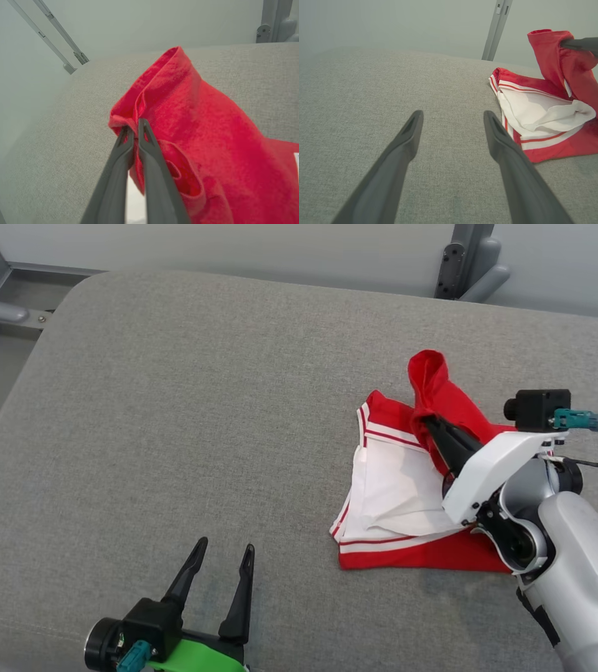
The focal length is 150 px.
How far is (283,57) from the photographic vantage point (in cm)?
24.8

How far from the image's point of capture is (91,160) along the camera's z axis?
24.6 centimetres

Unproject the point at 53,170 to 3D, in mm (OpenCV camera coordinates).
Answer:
(-181, 111, 268)

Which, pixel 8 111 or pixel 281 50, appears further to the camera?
pixel 8 111

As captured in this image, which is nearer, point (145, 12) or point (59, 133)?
point (59, 133)

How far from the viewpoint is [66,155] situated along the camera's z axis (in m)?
0.276

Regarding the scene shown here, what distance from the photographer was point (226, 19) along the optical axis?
0.533 meters

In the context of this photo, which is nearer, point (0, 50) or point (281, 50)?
point (281, 50)

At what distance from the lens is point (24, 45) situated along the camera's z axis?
747 mm

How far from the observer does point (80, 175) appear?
238mm

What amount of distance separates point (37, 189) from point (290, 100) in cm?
41.7

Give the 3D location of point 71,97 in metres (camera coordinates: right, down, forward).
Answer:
(-0.216, -0.040, 0.402)

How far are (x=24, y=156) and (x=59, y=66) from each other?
2.590ft

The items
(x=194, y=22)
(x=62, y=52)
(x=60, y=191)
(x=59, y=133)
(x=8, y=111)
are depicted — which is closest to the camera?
(x=60, y=191)

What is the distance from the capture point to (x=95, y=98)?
0.349 m

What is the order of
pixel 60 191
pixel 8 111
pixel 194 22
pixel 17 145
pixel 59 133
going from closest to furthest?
pixel 60 191
pixel 59 133
pixel 17 145
pixel 194 22
pixel 8 111

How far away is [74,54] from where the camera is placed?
1024 millimetres

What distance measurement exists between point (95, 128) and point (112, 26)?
649 millimetres

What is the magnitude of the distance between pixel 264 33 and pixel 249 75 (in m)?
0.413

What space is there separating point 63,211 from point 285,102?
33.6 cm

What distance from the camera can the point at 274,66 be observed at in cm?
24.1

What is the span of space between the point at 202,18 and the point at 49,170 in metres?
0.653

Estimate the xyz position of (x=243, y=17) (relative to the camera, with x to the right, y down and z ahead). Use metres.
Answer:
(0.297, -0.301, 0.512)
